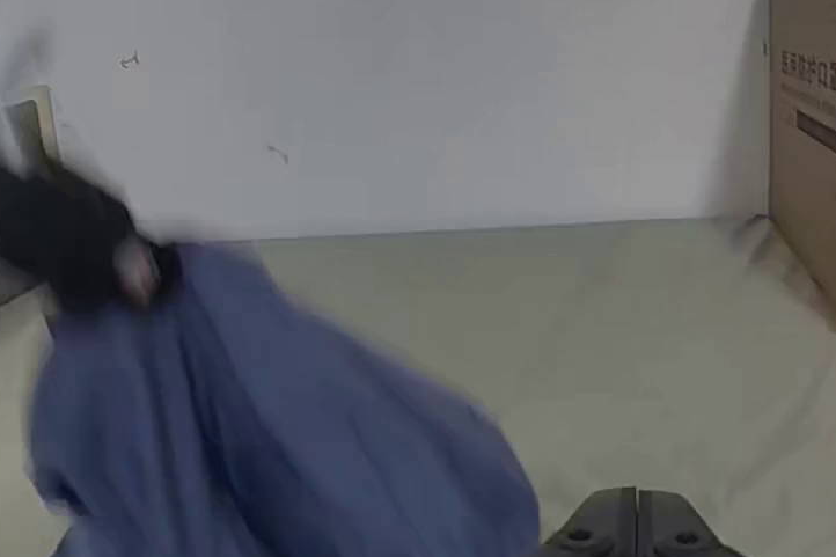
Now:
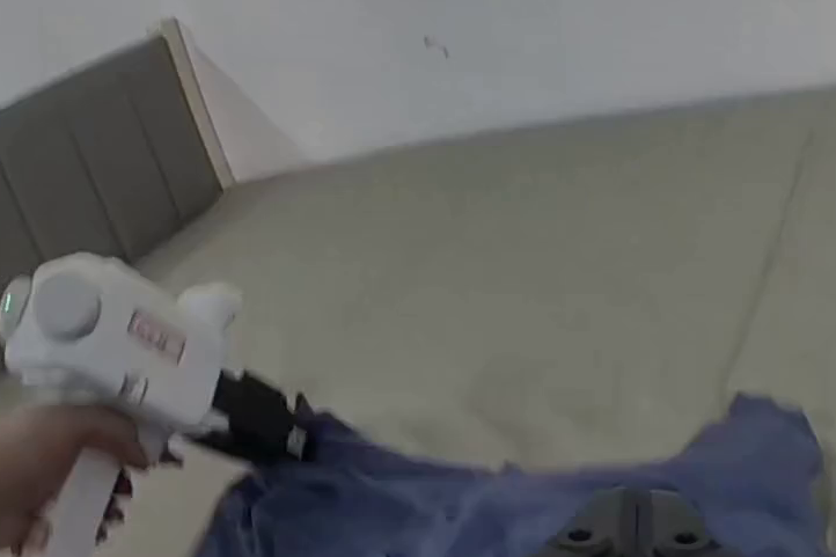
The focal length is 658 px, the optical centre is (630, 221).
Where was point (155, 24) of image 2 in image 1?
[28, 88]
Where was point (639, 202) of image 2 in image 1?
[433, 312]
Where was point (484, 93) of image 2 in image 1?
[318, 198]
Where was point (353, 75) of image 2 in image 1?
[203, 165]
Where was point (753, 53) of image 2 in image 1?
[558, 187]
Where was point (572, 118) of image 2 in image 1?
[393, 230]
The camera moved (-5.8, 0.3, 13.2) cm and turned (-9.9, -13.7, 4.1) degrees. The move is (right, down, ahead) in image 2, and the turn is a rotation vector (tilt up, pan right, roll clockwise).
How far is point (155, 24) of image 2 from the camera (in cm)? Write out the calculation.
In image 1: (28, 88)
Lens distortion: too large to triangulate
Depth ≈ 114.9 cm
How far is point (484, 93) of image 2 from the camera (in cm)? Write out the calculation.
In image 1: (318, 198)
Lens distortion: too large to triangulate
Depth ≈ 113.7 cm
